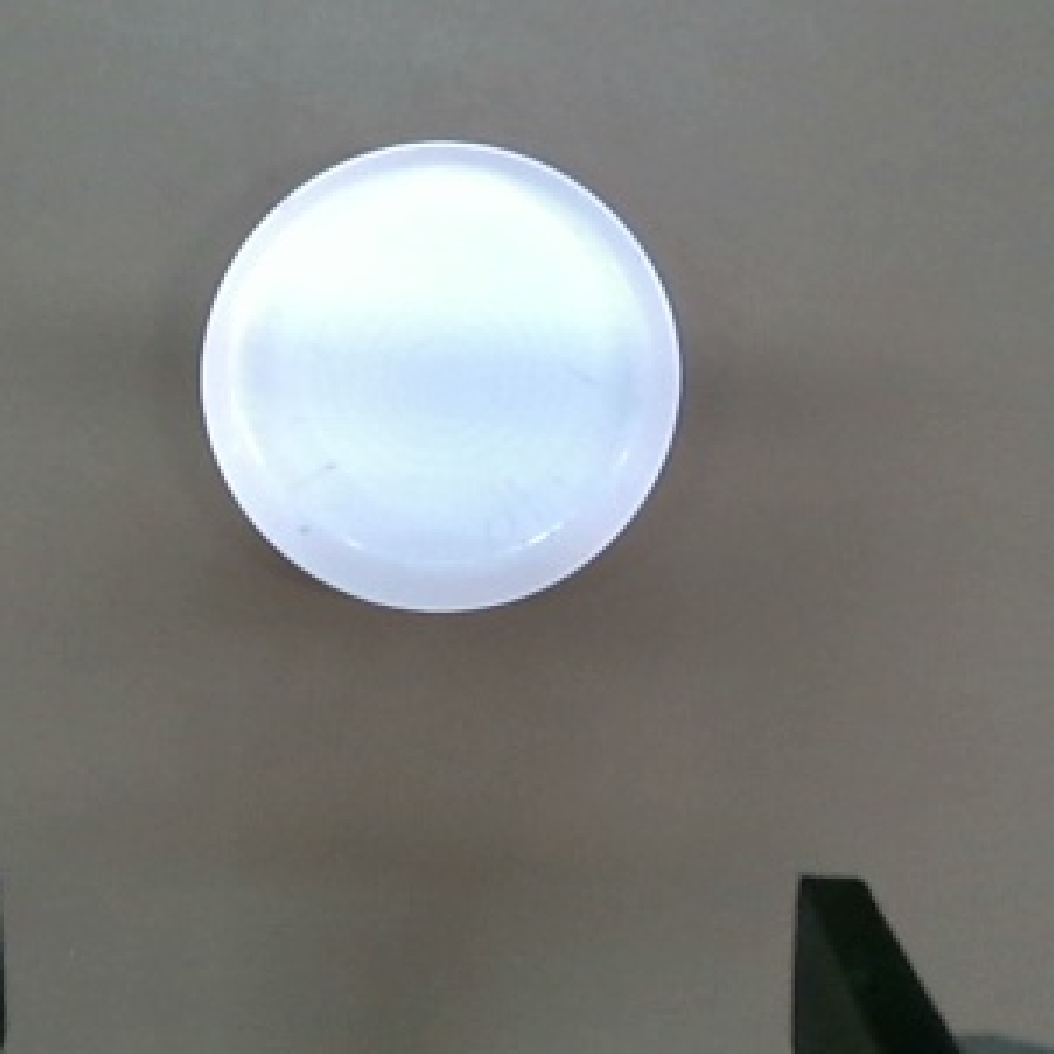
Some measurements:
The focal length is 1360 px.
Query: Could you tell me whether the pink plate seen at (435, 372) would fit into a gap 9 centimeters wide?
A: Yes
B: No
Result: B
